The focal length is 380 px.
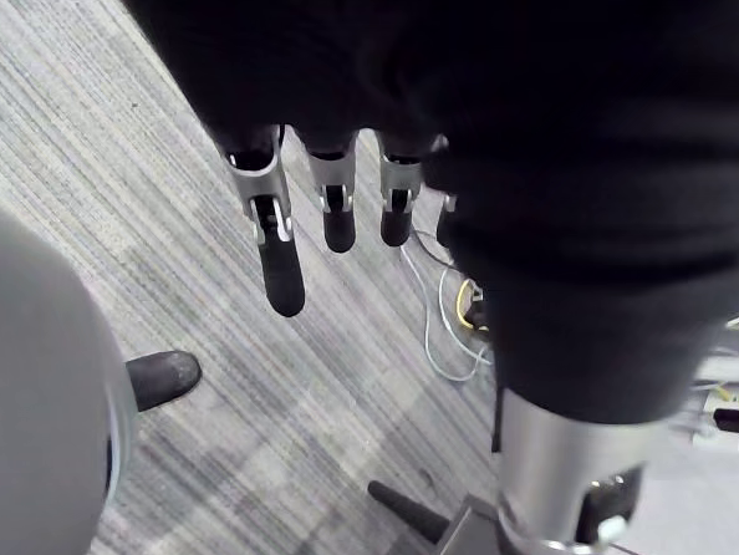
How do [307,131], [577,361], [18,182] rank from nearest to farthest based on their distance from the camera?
[577,361], [307,131], [18,182]

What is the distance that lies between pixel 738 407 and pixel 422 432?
657 millimetres

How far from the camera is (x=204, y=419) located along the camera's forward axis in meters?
0.556

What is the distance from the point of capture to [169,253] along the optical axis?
559 mm

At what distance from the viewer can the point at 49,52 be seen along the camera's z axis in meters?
0.509

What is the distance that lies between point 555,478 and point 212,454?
0.596 meters

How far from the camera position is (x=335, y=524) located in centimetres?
62.8

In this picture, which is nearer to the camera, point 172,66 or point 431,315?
point 172,66

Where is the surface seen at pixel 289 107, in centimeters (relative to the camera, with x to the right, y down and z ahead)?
(-1.7, -3.6, 8.2)

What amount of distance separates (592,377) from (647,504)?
934 millimetres

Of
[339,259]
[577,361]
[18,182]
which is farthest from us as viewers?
[339,259]

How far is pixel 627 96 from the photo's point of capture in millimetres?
43

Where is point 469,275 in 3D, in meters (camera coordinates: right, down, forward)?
(0.019, 0.000, 0.070)

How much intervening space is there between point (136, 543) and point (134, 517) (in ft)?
0.114

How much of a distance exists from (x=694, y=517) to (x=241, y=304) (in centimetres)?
88.5

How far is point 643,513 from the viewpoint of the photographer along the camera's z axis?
0.703 metres

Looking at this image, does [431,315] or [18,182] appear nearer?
[18,182]

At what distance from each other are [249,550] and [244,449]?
15.1cm

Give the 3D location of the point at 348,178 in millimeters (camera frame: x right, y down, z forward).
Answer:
(-8, -38, 146)

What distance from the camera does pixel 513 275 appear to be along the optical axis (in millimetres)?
61

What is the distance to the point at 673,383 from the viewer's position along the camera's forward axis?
0.061m

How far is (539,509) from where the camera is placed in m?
0.080

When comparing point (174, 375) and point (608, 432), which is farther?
point (174, 375)
